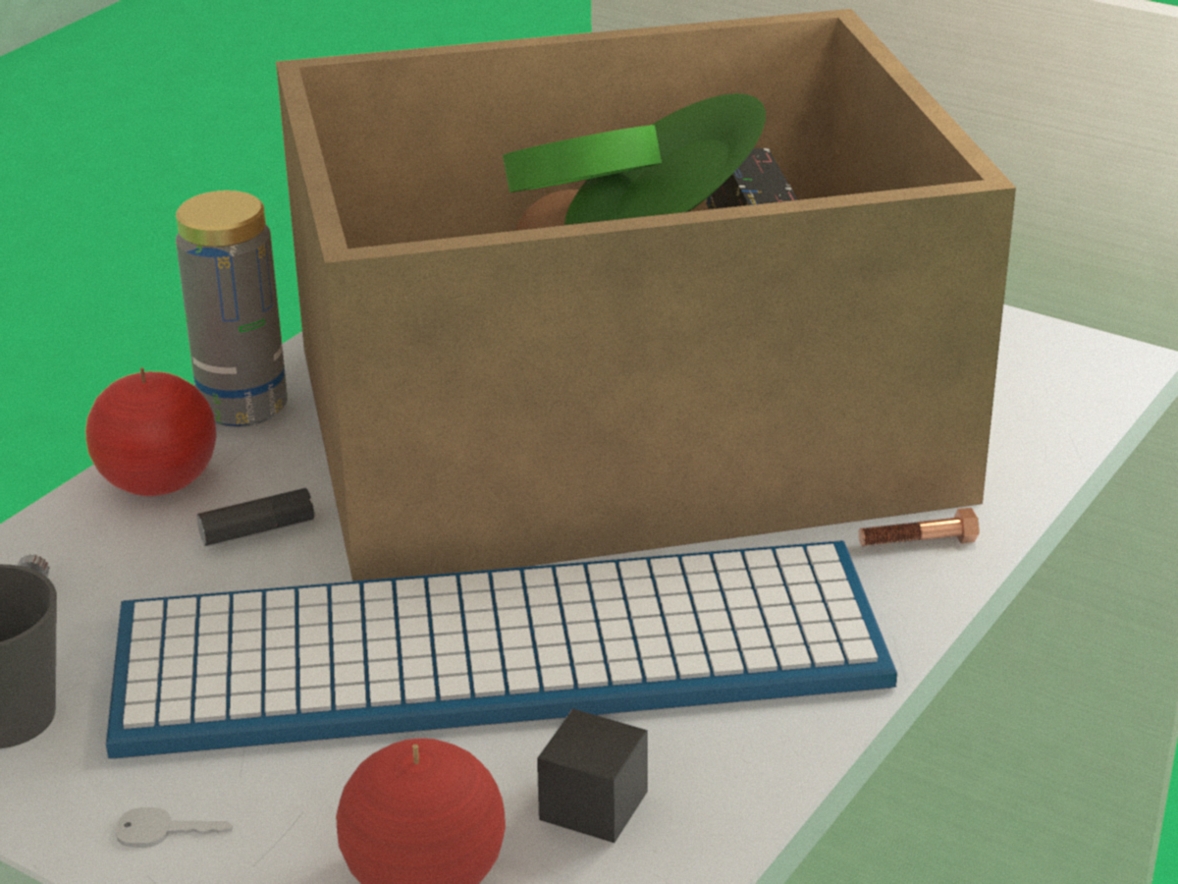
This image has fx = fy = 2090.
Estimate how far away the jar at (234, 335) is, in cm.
139.9
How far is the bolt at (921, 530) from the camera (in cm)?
128.2
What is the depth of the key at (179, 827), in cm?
107.2
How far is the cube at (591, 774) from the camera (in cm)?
106.3
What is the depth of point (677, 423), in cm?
124.3
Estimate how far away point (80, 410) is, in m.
3.234
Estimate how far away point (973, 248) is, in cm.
122.3
